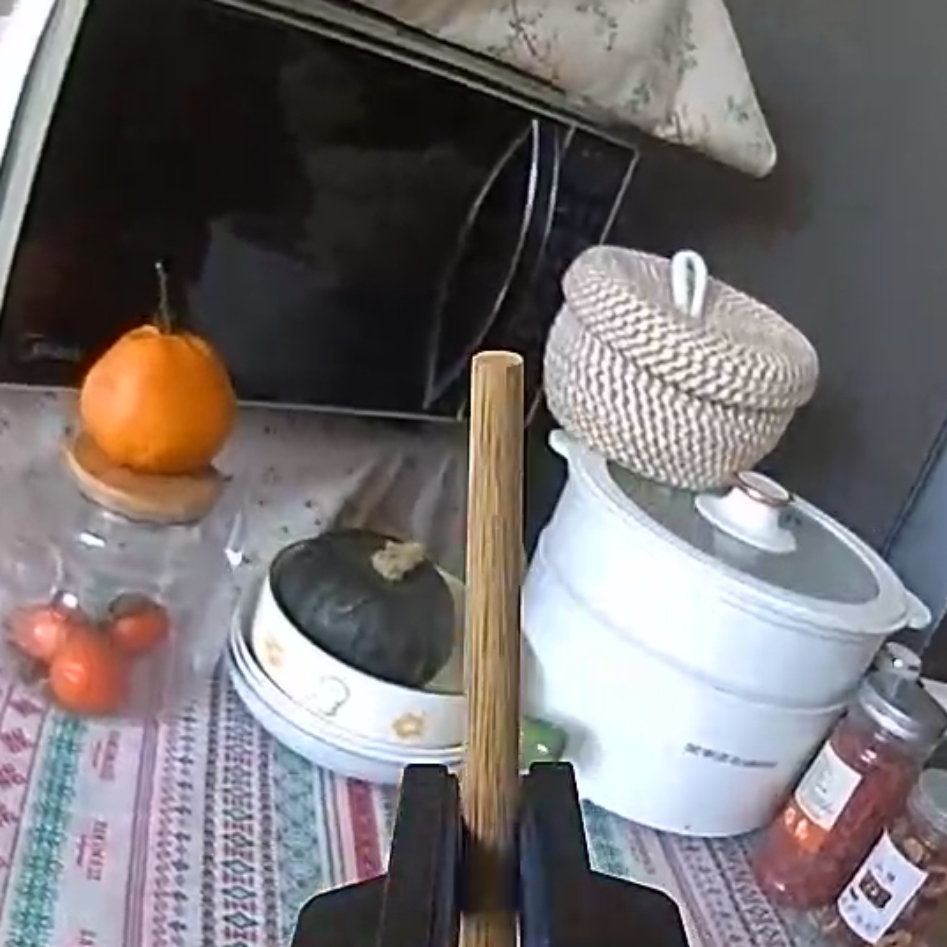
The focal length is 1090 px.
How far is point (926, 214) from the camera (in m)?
0.83
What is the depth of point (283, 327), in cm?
69.9
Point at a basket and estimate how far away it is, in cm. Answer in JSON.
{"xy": [665, 369], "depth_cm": 62.1}
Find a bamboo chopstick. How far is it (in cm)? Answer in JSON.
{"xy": [489, 775], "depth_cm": 12.6}
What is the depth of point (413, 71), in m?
0.65
